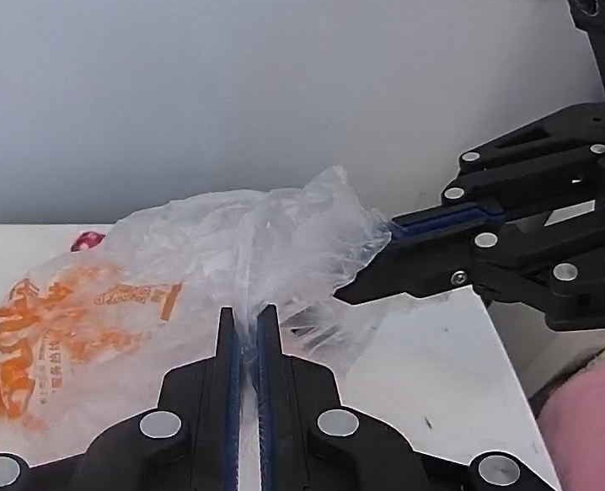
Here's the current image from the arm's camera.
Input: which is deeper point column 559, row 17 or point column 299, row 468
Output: Point column 559, row 17 lies farther out.
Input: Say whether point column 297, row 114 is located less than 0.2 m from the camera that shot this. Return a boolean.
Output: false
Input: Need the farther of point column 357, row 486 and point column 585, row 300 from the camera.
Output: Point column 585, row 300.
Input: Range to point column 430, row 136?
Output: Estimated at 0.410 m.
